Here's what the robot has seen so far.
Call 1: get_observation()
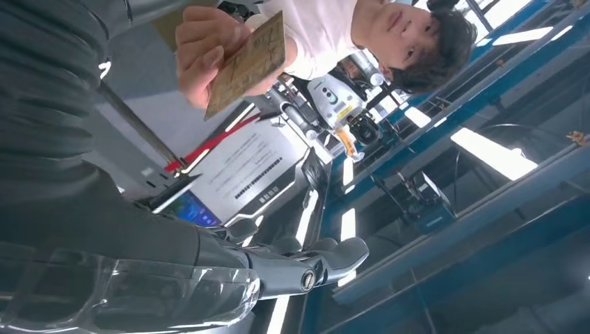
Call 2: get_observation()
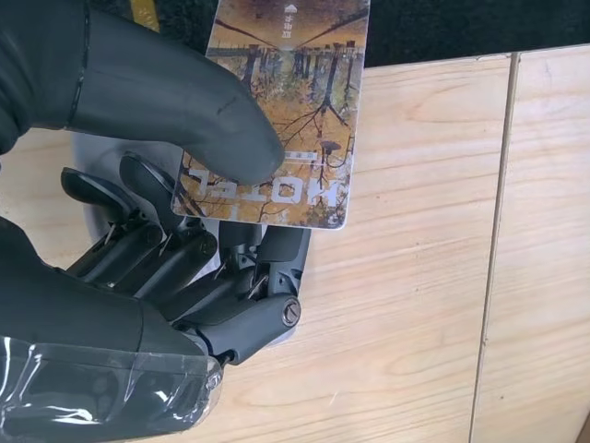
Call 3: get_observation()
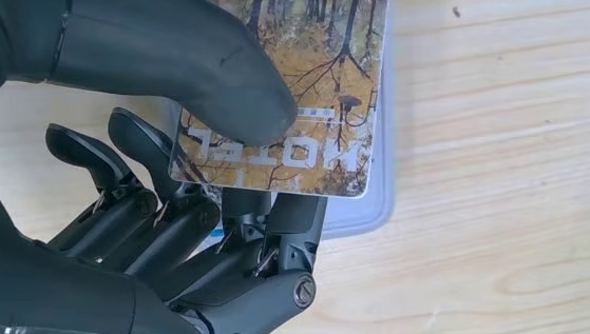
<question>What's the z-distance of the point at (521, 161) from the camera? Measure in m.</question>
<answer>0.23</answer>
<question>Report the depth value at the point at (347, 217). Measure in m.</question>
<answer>0.22</answer>
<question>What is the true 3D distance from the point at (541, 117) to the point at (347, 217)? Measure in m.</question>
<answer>0.10</answer>
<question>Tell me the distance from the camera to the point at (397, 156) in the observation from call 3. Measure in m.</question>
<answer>0.22</answer>
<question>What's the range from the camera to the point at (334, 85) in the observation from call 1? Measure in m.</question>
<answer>1.97</answer>
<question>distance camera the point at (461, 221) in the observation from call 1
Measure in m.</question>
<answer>2.08</answer>
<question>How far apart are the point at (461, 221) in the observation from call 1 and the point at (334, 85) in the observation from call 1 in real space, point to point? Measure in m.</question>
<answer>1.29</answer>
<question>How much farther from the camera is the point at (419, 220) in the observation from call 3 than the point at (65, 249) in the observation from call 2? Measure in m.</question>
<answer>0.03</answer>
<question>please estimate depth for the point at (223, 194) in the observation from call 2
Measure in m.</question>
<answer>0.14</answer>
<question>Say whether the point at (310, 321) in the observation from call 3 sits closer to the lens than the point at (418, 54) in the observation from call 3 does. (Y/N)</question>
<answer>N</answer>
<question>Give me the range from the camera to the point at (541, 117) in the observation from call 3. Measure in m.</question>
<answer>0.22</answer>
